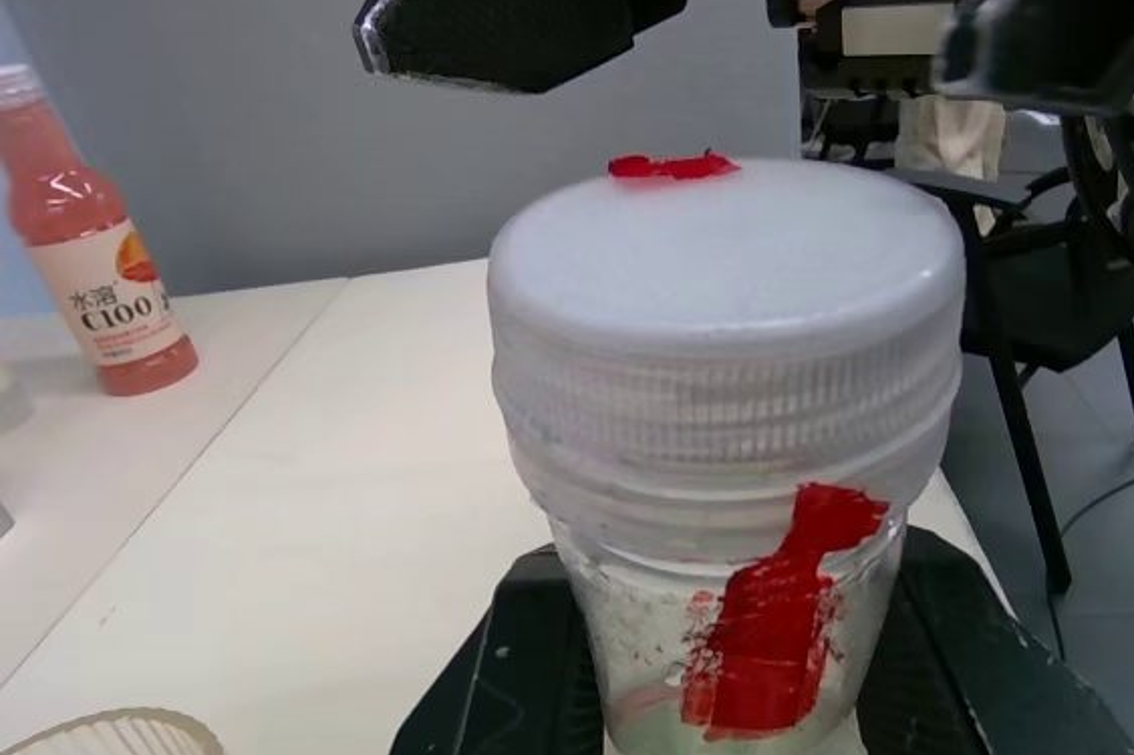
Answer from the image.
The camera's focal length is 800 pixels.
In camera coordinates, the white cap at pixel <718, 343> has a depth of 2 inches.
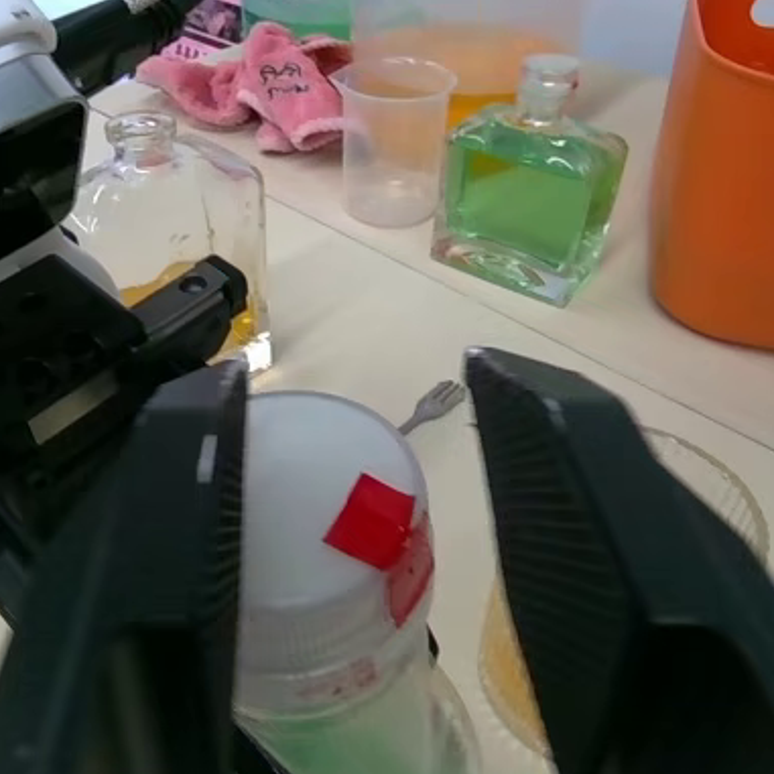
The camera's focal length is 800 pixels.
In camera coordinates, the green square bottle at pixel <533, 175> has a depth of 17 inches.
